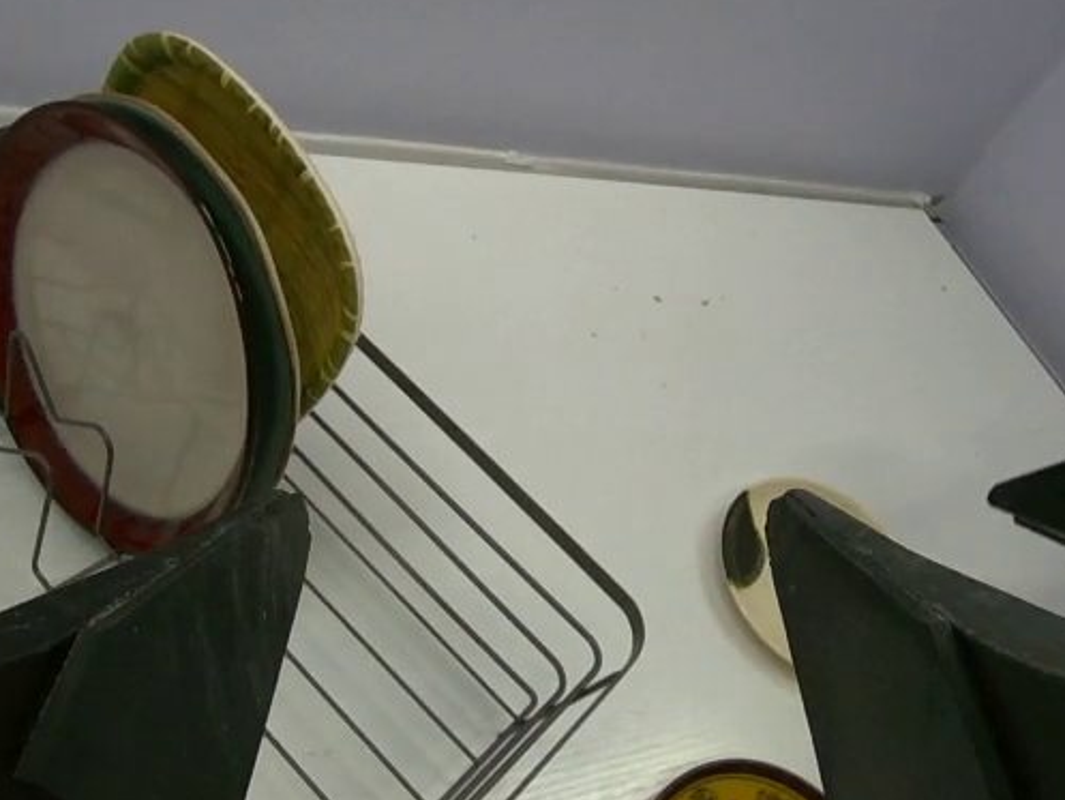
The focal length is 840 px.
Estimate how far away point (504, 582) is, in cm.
47.7
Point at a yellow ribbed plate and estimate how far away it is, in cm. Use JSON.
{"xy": [166, 69], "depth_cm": 34.5}
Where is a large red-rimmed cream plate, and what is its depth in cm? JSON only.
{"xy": [114, 258], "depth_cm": 36.9}
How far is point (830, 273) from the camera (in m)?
0.80
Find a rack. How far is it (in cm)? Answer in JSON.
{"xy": [461, 633], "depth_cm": 44.9}
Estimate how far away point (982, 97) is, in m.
0.88
